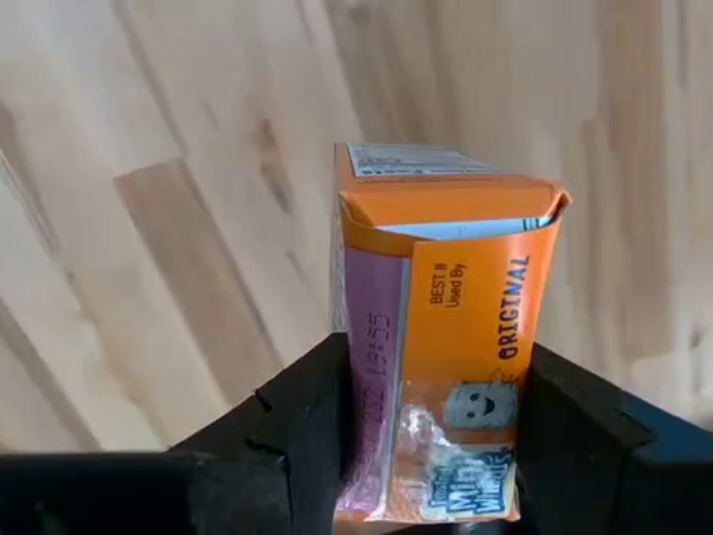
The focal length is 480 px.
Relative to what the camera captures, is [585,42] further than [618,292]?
No

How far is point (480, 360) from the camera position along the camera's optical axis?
8.2cm

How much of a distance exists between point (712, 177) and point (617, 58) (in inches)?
3.83

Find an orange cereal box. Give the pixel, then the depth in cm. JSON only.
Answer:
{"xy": [441, 311], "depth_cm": 7.8}

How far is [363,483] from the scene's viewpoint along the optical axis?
9.1 cm

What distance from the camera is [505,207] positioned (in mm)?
77

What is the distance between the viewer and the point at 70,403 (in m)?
0.31

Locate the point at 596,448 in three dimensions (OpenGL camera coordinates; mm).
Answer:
(32, -24, -62)

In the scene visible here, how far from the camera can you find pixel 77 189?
0.26 m

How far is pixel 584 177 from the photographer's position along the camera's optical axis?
0.27m

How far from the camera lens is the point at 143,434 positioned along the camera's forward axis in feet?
1.05

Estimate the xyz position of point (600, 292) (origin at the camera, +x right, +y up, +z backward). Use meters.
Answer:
(0.156, -0.016, -0.298)

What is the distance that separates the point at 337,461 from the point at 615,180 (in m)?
0.26

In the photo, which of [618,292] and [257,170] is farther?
[618,292]

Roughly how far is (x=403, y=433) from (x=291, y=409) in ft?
0.09

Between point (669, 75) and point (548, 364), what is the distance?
9.80 inches

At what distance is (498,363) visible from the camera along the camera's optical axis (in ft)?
0.27
